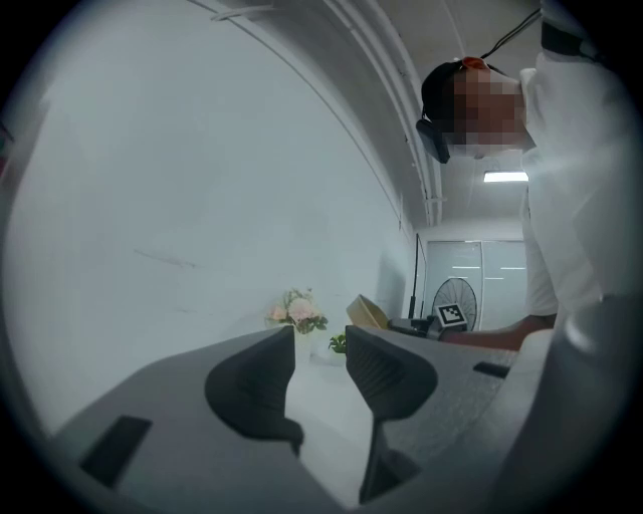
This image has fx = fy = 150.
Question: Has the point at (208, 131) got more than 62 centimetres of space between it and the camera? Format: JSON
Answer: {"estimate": false}

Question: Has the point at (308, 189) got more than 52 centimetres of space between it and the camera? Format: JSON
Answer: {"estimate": true}

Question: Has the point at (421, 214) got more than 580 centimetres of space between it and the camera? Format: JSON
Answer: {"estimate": false}

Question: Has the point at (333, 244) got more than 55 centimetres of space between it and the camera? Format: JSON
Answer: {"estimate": true}

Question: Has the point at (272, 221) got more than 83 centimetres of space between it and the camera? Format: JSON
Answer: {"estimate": false}

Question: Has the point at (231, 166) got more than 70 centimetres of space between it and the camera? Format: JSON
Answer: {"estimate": false}

